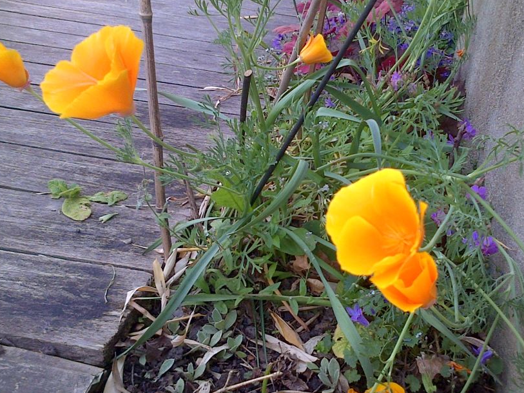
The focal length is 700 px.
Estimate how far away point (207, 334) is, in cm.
68.4
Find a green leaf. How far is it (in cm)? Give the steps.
Position in the image: (338, 311)
Edges: (287, 229), (372, 377)
Size in pixels = √((372 − 287)² + (377 − 229)²) = 171 px
True size ≈ 14.7 cm
Depth = focal length × true size / size in pixels = 700 × 14.7 / 171 = 60.2 cm
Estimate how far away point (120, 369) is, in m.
0.655
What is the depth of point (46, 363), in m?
0.639
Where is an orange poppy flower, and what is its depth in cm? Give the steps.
Position in the image: (383, 238)
Edges: (354, 182), (419, 306)
Size in pixels = √((419 − 354)² + (306 − 182)²) = 140 px
True size ≈ 7.8 cm
Depth = focal length × true size / size in pixels = 700 × 7.8 / 140 = 39.0 cm
